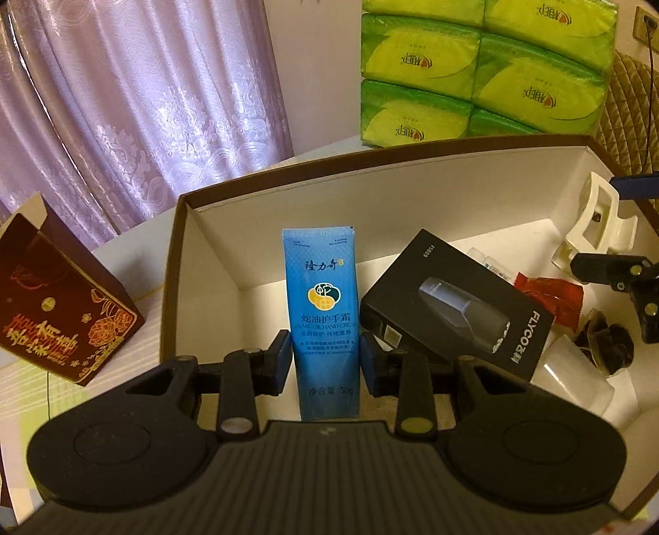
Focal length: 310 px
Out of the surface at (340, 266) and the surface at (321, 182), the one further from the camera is the surface at (321, 182).
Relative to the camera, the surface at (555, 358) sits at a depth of 7.2 in.
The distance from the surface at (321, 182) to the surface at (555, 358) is 8.7 in.
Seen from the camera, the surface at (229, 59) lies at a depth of 34.0 in.
